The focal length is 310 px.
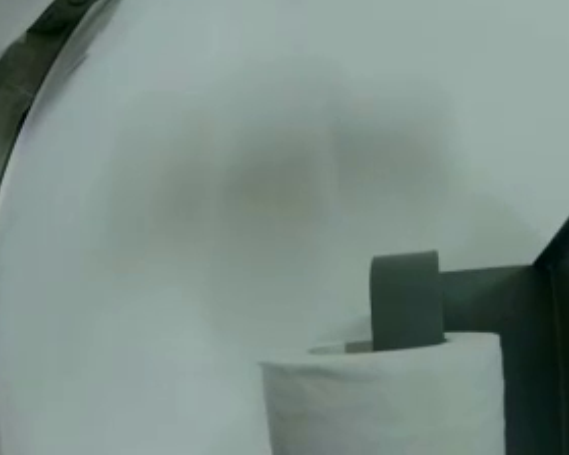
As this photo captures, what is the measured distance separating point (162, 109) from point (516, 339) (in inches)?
15.71

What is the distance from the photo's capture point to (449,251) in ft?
0.509

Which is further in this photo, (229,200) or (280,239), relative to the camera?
(229,200)

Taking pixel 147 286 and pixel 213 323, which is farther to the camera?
pixel 147 286

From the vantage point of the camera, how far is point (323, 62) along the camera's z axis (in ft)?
0.889

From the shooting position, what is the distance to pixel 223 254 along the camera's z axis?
0.242 meters

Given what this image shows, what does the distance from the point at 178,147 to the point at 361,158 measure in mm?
187

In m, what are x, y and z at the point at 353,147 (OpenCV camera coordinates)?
(0.046, -0.057, 0.219)

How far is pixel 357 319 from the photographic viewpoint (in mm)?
169

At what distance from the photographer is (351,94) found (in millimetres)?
241

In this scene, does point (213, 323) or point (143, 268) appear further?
point (143, 268)

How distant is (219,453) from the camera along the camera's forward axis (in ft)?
0.614

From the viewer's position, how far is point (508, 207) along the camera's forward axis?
14.8 centimetres

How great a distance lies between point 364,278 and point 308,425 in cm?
12.9

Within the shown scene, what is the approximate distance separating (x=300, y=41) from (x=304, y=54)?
0.074 feet

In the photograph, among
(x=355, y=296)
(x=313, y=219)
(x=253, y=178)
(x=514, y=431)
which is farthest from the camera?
(x=253, y=178)

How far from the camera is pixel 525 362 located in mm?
109

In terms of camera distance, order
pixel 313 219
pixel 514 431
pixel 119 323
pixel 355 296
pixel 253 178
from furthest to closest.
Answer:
pixel 119 323
pixel 253 178
pixel 313 219
pixel 355 296
pixel 514 431

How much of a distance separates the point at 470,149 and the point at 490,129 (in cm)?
2.2

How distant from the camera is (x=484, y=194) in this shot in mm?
158

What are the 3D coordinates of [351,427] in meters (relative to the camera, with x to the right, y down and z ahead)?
(0.011, 0.038, 0.050)

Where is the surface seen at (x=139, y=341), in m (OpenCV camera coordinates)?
(-0.130, 0.090, 0.265)

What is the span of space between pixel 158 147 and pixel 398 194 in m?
0.257
